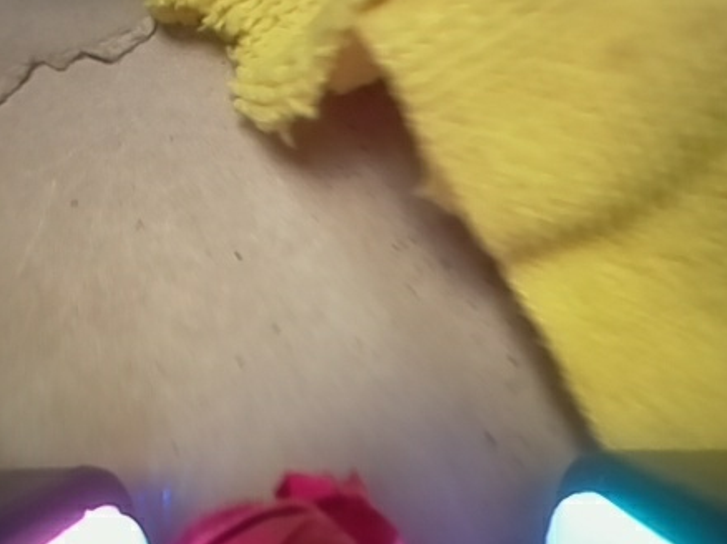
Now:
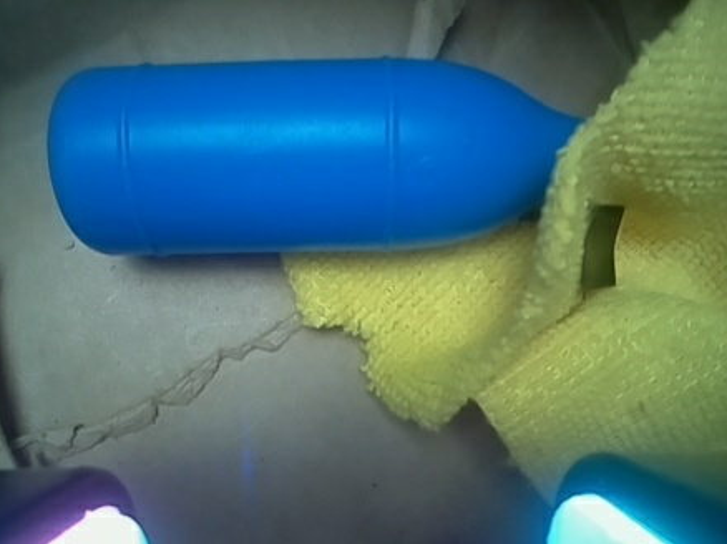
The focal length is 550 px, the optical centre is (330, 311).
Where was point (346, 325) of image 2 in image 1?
[204, 12]
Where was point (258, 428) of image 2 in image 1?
[70, 156]
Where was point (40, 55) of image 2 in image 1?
out of view
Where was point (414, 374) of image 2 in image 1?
[289, 48]
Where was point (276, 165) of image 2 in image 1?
out of view
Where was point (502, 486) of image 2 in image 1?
[423, 268]
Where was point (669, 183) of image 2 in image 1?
out of view
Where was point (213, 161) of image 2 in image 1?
out of view
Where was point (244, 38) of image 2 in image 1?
out of view
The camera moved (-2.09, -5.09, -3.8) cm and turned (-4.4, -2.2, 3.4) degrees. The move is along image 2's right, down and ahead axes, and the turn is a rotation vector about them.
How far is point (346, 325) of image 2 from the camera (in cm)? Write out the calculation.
Match in image 1: (204, 12)
Lens distortion: too large to triangulate
Depth ≈ 11.3 cm
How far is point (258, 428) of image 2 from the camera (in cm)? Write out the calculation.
Match in image 1: (70, 156)
Lens distortion: small
With the camera's turn undone = (70, 156) rotated by (4.4, 2.2, -3.4) degrees = (80, 128)
Disparity in y = 128 − 428 = -300 px
Pixels from centre = 128 − 311 = -183 px
Depth = (focal length × move down − pixels from centre × move ahead) ÷ disparity = (550 × (-5.09) − (-183) × (-3.8)) ÷ (-300) = (-2799.5 − 695.4) ÷ (-300) = -3494.9 ÷ (-300) = 11.6 cm
